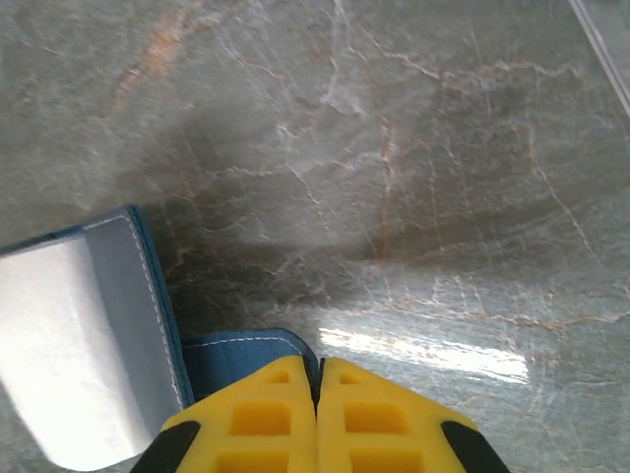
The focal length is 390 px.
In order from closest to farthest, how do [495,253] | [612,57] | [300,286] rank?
[612,57] → [495,253] → [300,286]

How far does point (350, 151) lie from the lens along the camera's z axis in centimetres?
11.7

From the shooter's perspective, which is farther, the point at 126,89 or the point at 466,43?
the point at 126,89

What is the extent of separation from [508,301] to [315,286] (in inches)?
2.38

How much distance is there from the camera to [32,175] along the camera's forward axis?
0.544 feet

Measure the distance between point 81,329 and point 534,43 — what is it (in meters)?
0.17

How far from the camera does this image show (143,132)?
0.462ft

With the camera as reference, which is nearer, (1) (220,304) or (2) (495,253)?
(2) (495,253)

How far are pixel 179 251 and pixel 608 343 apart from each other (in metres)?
0.14

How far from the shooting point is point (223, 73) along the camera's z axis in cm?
12.5

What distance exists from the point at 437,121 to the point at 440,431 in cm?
7.9

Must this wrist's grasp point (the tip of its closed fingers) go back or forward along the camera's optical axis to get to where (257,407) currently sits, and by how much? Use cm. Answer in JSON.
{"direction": "back", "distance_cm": 2.3}

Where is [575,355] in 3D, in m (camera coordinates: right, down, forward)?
(0.074, 0.035, 0.110)

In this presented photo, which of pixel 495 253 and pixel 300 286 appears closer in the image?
pixel 495 253

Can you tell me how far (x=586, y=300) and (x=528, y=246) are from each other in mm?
21

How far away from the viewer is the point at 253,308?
0.14 meters

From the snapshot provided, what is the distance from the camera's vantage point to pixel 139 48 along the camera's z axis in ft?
0.44

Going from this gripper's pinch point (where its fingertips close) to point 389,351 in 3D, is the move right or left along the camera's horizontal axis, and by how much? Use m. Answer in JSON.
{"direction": "right", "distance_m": 0.023}

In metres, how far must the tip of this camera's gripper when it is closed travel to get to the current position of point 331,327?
0.04

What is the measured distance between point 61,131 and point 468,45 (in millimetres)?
153

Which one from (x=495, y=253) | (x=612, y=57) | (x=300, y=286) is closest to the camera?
(x=612, y=57)

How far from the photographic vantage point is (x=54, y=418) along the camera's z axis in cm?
16.0

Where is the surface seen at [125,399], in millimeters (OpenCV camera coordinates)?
(-73, 63, 144)

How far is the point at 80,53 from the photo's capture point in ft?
0.47

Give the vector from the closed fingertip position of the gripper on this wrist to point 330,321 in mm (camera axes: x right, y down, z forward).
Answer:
(4, -4, 41)

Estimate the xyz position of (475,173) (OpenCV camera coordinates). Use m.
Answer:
(0.044, -0.017, 0.107)

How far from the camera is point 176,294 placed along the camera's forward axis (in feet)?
0.51
